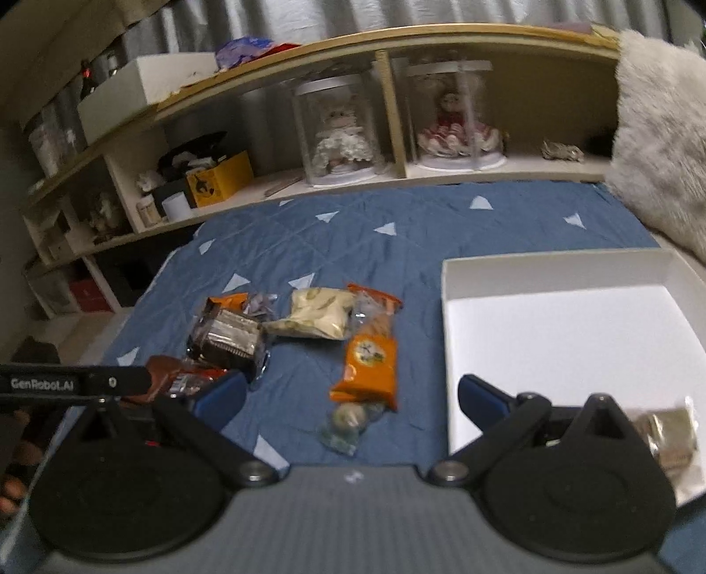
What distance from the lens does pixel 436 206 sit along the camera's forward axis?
504 mm

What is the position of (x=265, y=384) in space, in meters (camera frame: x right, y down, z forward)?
(-0.087, 0.096, 0.309)

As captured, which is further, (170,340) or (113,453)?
(170,340)

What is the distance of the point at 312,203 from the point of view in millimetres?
579

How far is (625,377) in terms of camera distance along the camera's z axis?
0.721 feet

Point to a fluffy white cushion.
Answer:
(659, 145)

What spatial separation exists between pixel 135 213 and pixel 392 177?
67.9 centimetres

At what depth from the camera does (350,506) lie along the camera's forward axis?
46 millimetres

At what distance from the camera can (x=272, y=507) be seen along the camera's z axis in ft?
0.15

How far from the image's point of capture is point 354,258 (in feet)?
1.43

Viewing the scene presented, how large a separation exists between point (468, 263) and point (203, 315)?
0.921ft

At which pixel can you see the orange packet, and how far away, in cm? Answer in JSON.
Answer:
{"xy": [369, 365], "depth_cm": 27.4}

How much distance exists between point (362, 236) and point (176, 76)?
1.979 feet

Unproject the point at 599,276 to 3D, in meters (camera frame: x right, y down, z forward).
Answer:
(0.284, -0.015, 0.302)

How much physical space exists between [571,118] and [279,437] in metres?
0.94

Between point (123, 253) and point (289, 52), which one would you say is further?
point (123, 253)

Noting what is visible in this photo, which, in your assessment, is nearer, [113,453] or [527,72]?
[113,453]

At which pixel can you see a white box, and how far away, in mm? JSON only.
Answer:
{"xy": [571, 327], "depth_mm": 284}

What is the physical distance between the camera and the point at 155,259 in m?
0.83

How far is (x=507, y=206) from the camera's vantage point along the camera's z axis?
466mm
